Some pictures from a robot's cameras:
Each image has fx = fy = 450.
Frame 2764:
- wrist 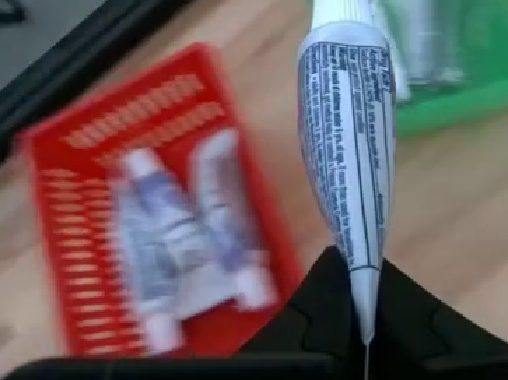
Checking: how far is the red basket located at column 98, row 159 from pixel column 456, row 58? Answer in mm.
Roughly 208 millimeters

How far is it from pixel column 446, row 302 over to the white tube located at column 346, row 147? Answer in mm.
Roughly 157 millimeters

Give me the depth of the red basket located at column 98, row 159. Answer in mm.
Roughly 269 millimeters

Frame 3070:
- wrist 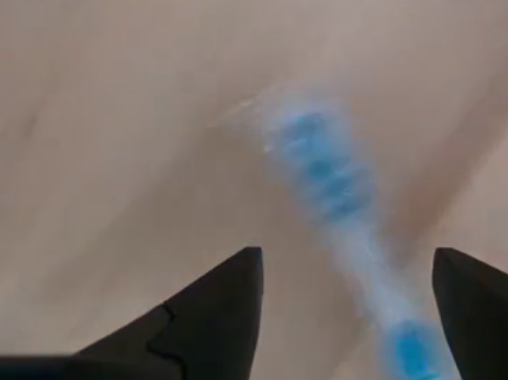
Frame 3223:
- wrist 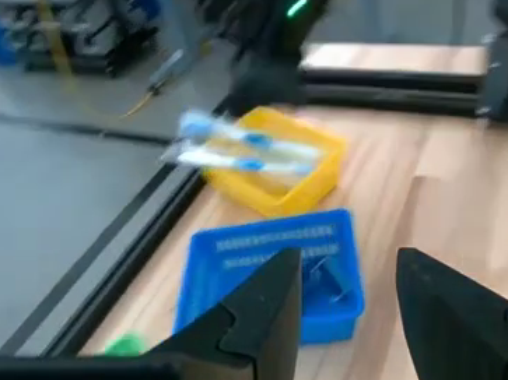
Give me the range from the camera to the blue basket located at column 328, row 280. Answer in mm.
Roughly 417 millimeters

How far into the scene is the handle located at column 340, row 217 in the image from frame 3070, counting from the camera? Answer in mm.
Roughly 132 millimeters

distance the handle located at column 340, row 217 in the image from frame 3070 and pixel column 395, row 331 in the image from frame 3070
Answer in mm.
Roughly 41 millimeters

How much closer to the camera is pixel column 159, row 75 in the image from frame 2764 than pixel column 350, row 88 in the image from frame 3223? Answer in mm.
399 millimeters

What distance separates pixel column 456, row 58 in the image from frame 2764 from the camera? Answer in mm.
Roughly 236 millimeters

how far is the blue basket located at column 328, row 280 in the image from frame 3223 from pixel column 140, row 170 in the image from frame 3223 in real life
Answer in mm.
Roughly 1849 millimeters

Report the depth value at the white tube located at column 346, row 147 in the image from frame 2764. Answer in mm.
Roughly 90 millimeters

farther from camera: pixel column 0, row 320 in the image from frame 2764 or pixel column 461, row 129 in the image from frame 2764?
Pixel column 0, row 320 in the image from frame 2764

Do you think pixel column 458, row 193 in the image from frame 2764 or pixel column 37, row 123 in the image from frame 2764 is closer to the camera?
Pixel column 458, row 193 in the image from frame 2764

